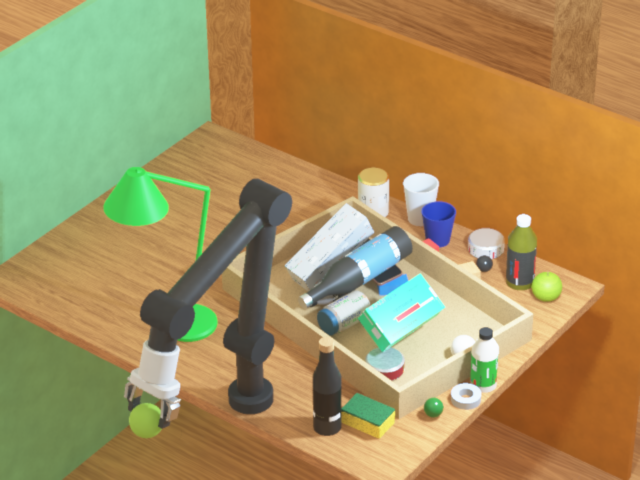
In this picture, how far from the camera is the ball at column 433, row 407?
Approximately 4.23 m.
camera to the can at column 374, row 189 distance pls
Approximately 4.77 m.
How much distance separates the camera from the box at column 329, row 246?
Approximately 4.58 m.
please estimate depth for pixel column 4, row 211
Approximately 4.65 m.
